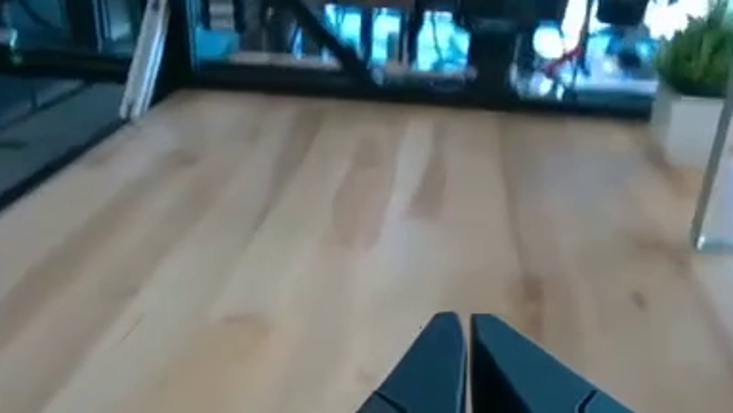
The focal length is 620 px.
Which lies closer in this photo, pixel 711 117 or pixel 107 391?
pixel 107 391

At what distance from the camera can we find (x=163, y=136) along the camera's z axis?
2.036 feet

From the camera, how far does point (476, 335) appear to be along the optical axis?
0.305 ft

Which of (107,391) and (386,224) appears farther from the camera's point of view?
(386,224)

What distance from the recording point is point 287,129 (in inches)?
25.74

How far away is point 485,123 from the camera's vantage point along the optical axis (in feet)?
2.25

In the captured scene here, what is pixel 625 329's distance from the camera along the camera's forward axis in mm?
352

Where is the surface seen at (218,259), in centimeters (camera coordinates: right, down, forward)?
(-9.6, 3.5, 41.8)

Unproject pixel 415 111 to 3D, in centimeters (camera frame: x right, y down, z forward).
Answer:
(5.7, -10.7, 71.4)

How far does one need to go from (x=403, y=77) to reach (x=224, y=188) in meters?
0.30

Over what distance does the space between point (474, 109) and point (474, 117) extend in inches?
0.98

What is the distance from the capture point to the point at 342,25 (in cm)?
71.5

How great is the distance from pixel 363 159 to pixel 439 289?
0.22m

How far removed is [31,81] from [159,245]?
0.47 m

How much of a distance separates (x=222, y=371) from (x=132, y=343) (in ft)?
0.18

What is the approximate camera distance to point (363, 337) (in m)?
0.34

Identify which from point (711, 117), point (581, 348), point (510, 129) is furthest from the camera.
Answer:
point (510, 129)

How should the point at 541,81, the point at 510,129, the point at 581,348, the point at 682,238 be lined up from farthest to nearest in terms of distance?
the point at 541,81 > the point at 510,129 > the point at 682,238 > the point at 581,348

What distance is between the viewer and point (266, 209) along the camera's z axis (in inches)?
19.17

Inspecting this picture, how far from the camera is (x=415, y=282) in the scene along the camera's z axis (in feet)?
1.30

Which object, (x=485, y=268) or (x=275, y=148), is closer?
(x=485, y=268)

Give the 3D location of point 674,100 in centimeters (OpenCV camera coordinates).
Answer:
(28.1, -9.7, 54.9)

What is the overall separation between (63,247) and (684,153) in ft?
1.73
